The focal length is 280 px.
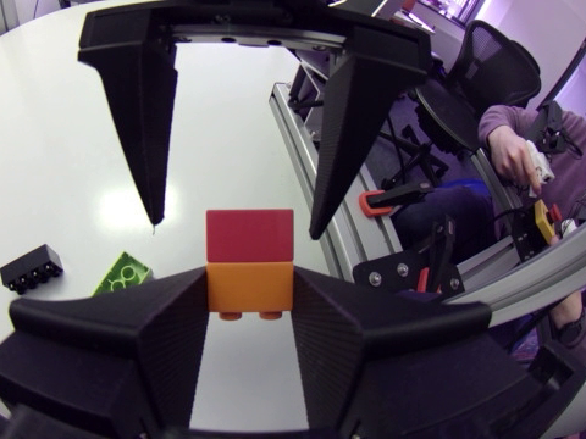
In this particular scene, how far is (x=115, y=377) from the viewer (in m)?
0.031

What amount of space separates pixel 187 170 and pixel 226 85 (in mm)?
175

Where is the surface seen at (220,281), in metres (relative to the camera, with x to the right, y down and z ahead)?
(-0.029, 0.025, 0.107)

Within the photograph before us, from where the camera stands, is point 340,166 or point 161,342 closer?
point 161,342

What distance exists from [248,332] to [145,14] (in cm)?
24.8

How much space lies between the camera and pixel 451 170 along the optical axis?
1771mm

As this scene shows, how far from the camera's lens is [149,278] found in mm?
221

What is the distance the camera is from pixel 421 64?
0.316ft

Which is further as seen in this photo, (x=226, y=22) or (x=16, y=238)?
(x=16, y=238)

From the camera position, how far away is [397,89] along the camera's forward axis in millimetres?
91

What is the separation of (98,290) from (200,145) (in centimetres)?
20.7

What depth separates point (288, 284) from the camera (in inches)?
4.38

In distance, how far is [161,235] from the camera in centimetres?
25.1

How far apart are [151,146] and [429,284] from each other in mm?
277

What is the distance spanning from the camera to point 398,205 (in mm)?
309

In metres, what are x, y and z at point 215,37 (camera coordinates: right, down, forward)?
(-0.030, -0.077, 0.096)

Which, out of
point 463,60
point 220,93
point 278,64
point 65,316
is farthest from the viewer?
point 463,60

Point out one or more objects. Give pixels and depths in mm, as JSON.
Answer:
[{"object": "black brick", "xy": [32, 265], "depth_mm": 161}, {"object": "loose green brick", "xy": [125, 273], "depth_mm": 208}]
